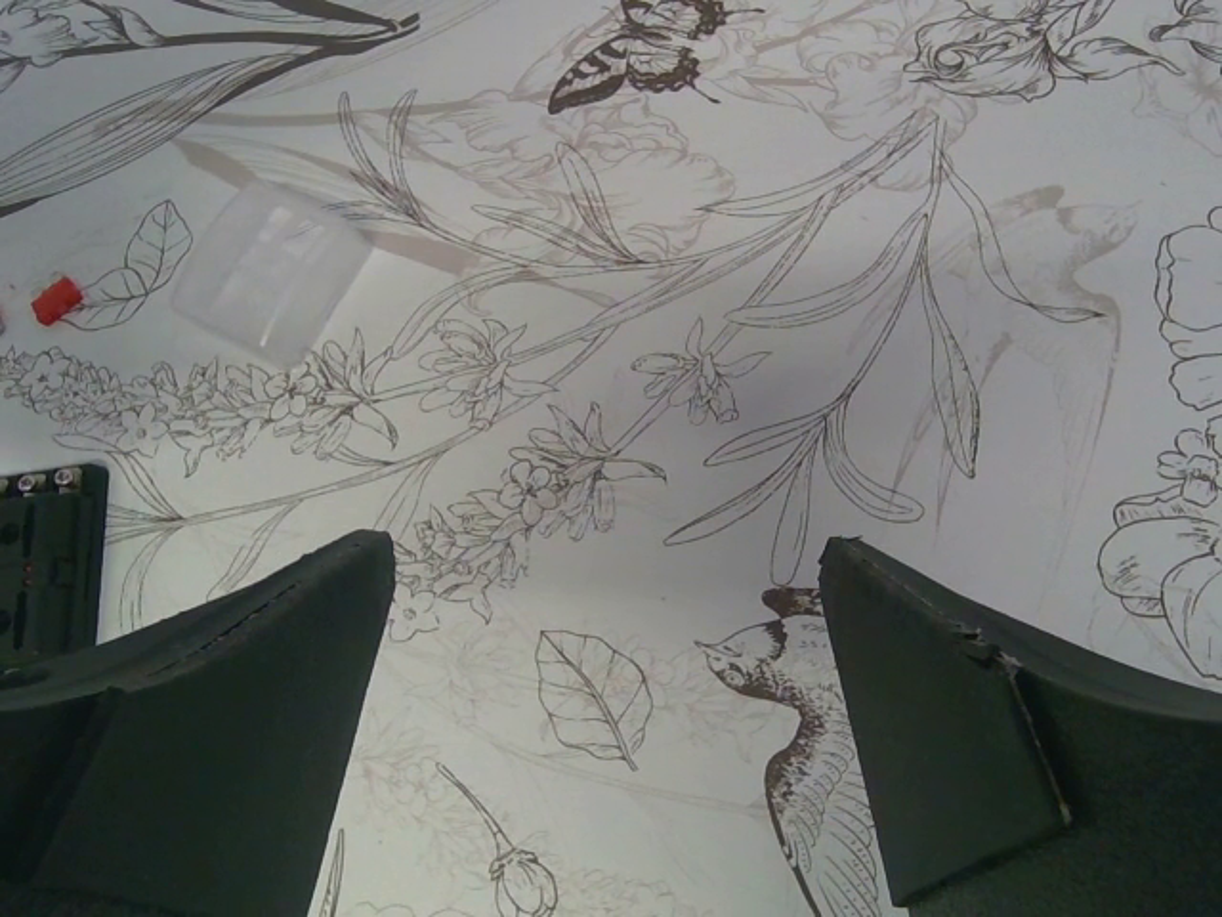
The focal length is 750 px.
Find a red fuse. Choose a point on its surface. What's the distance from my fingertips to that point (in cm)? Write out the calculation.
Where the fingertips would meet: pixel (588, 553), depth ≈ 14.9 cm
Red fuse: pixel (62, 297), depth ≈ 30.3 cm
Forward = object depth - fingertip depth = 30.3 - 14.9 = 15.4 cm
Right of the fingertips ≈ -22.1 cm
Down from the fingertips ≈ -8.6 cm
Distance = √(forward² + right² + down²) = √(15.4² + (-22.1)² + (-8.6)²) = 28.3 cm
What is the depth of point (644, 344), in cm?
26.4
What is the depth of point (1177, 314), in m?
0.24
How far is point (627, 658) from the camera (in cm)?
23.7
